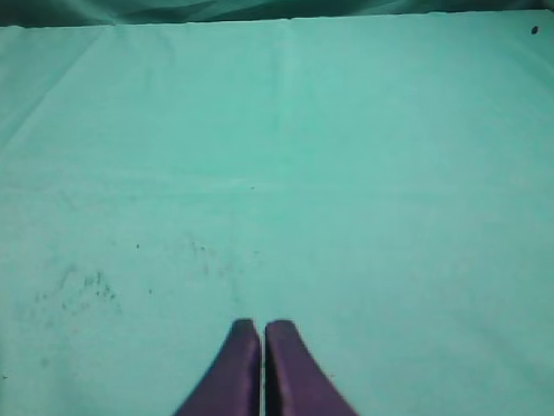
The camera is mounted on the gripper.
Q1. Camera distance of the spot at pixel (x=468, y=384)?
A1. Maybe 25.4 cm.

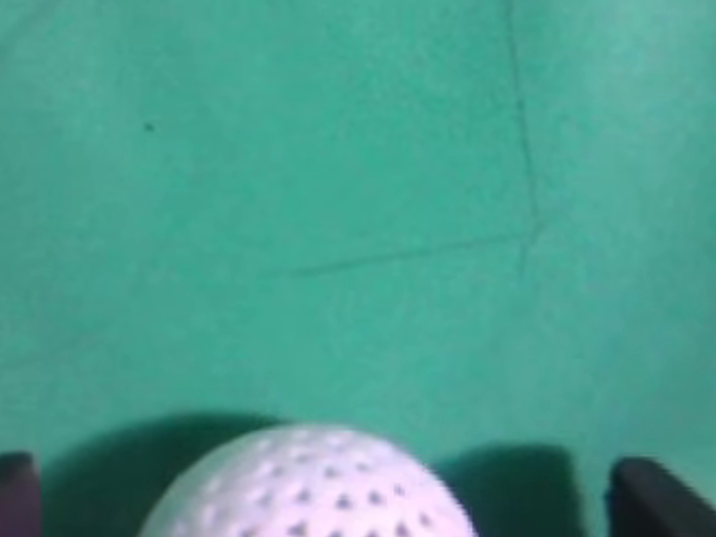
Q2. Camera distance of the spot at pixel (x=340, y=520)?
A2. Maybe 10.6 cm.

